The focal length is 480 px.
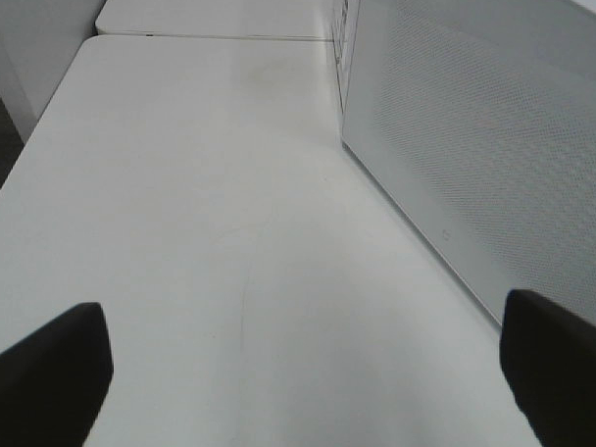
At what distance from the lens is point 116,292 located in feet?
1.35

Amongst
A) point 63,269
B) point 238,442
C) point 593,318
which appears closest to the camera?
point 593,318

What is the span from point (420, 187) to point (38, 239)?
34.8cm

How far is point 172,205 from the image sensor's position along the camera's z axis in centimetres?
47.8

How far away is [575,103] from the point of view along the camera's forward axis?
0.860 feet

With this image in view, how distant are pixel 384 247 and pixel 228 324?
15.9 cm

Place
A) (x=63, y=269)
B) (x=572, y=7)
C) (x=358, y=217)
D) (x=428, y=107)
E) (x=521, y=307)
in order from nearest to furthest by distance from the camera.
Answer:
(x=521, y=307), (x=572, y=7), (x=428, y=107), (x=63, y=269), (x=358, y=217)

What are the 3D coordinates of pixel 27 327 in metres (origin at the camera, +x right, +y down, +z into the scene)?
(-0.211, 0.081, 0.389)

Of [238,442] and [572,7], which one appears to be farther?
[238,442]

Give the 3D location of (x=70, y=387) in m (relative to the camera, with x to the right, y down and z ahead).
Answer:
(-0.047, 0.034, 0.104)

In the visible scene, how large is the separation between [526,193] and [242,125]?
1.109 feet

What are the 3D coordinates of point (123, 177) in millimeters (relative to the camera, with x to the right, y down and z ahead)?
(-180, -47, 501)

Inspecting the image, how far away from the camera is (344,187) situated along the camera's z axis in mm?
501

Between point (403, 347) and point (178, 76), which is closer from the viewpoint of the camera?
point (403, 347)

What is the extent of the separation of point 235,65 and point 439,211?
0.37 metres

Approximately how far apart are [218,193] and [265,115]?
139 mm

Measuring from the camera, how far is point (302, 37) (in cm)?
69.7

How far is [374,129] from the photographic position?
466 mm

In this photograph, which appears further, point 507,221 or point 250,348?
point 250,348

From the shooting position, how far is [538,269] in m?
0.33

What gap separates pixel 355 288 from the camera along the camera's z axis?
0.42 metres

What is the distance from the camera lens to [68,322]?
0.11 metres

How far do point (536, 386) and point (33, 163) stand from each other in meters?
0.53
